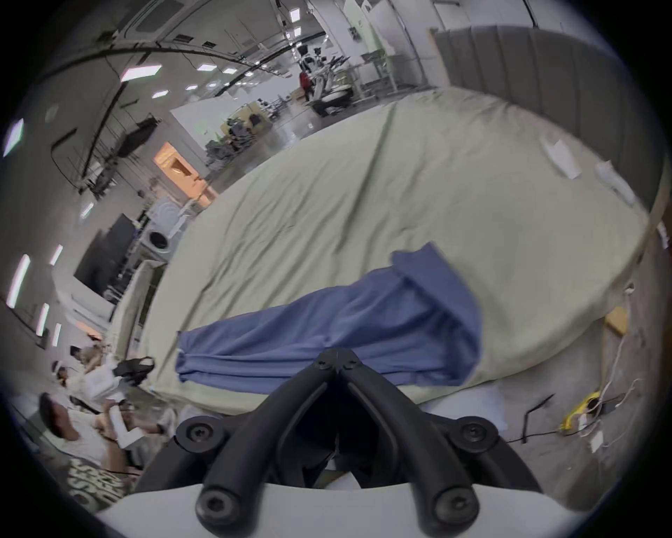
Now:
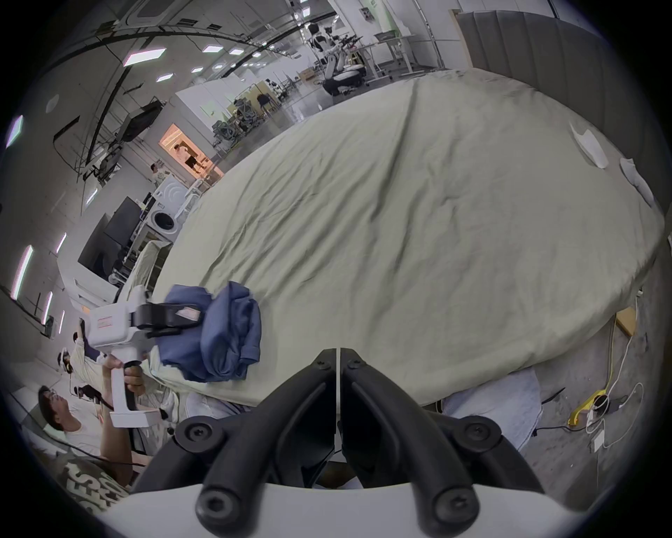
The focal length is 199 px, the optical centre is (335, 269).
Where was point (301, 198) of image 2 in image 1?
[280, 230]
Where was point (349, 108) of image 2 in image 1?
[329, 137]
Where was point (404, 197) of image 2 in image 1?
[366, 229]
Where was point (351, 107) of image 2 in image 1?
[332, 135]
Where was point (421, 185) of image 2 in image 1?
[382, 218]
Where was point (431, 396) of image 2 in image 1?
hidden
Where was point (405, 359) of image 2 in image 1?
hidden
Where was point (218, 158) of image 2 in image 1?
[211, 177]
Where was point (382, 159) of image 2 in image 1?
[351, 192]
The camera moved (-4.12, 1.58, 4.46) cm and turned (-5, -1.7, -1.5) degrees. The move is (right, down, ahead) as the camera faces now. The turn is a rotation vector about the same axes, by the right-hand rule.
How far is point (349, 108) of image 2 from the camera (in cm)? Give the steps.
Same point in image 1: (329, 137)
Lens distortion: too large to triangulate
Depth by eye ≈ 65.3 cm
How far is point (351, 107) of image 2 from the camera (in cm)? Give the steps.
Same point in image 1: (332, 135)
Lens distortion: too large to triangulate
Depth by eye ≈ 65.0 cm
